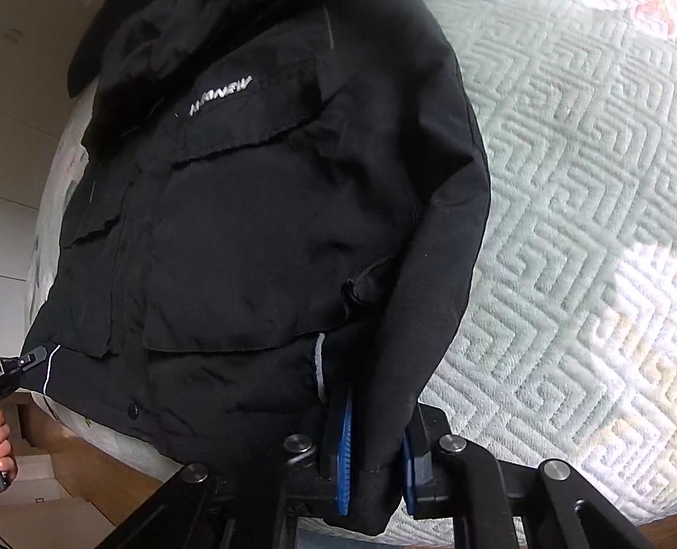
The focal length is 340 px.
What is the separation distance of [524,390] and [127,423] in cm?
30.8

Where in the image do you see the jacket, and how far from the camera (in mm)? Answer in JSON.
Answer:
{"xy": [242, 210], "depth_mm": 191}

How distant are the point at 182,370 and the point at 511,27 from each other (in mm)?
304

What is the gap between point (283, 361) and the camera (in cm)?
16.8

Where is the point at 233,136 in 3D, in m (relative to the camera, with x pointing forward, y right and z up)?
(0.211, -0.073, 0.093)

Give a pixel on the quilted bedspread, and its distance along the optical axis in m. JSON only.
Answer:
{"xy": [624, 199], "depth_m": 0.122}

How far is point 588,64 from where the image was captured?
0.134 meters

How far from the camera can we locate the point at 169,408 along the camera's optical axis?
7.25 inches

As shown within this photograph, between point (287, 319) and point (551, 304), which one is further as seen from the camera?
point (287, 319)

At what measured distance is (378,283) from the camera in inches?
5.87

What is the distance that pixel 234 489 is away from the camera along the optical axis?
65 millimetres

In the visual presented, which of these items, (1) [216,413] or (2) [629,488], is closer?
(2) [629,488]

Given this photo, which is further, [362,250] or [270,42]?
[270,42]

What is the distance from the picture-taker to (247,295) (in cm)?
17.5

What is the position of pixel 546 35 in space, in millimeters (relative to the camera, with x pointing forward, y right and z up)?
(148, 128, 159)

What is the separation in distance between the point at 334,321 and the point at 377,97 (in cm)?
12.0

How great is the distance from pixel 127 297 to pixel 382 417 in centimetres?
25.9

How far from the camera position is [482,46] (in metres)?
0.168

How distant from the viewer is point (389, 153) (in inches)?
6.26
